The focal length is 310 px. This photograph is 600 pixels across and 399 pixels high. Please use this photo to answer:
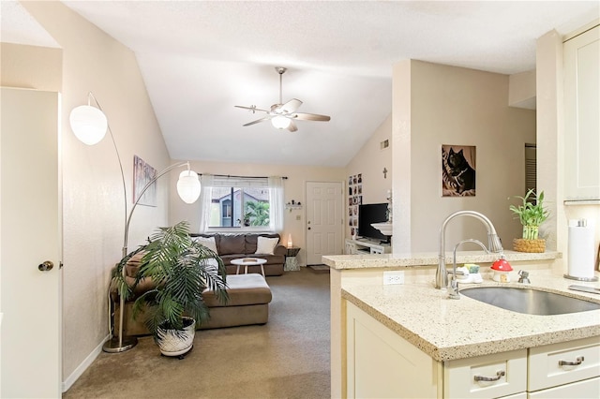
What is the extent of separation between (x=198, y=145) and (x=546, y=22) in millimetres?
5319

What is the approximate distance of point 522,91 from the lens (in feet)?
10.4

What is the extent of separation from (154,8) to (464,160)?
3.08m

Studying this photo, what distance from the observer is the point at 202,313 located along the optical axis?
2711 millimetres

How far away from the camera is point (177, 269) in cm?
261

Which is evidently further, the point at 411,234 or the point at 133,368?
the point at 411,234

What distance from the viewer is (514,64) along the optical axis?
2971 millimetres

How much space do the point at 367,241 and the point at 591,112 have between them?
378cm

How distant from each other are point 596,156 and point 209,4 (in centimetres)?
275

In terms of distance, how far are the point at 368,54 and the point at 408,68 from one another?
1.37 feet

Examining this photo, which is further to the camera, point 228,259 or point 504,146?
point 228,259

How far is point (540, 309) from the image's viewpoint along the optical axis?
5.21 ft

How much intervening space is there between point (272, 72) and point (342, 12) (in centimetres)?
195

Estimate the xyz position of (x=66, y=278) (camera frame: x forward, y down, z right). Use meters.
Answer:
(2.22, 0.57, -1.68)

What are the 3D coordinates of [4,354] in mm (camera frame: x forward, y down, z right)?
(1898, 953, -1816)

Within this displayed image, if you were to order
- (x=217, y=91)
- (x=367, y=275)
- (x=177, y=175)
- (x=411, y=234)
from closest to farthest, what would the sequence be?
(x=367, y=275), (x=411, y=234), (x=217, y=91), (x=177, y=175)

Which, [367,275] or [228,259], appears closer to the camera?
[367,275]

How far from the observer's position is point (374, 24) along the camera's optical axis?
2.32 m

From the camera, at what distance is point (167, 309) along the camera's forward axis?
97.1 inches

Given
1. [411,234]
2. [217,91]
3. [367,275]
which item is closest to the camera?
[367,275]

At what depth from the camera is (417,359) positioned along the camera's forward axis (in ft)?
3.23

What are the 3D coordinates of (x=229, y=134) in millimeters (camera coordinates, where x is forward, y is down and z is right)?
(5676, -1196, -1299)

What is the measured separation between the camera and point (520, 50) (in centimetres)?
267
